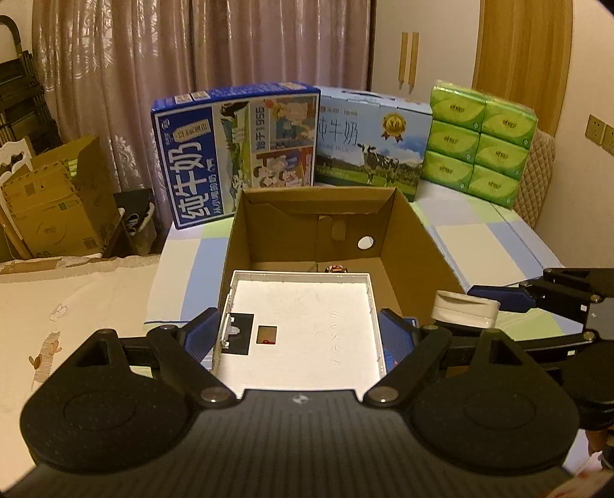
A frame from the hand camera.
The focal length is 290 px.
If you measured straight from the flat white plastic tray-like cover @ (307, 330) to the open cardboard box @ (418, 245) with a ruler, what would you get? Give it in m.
0.218 meters
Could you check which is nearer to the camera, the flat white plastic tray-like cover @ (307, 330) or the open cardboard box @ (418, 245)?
It looks like the flat white plastic tray-like cover is nearer.
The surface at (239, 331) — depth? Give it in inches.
Somewhere near 5.8 inches.
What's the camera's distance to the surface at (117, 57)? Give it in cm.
Its depth is about 100.1 centimeters.
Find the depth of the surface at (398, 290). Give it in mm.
Roughly 376 millimeters from the viewpoint.
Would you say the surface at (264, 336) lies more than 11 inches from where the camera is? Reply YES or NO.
NO
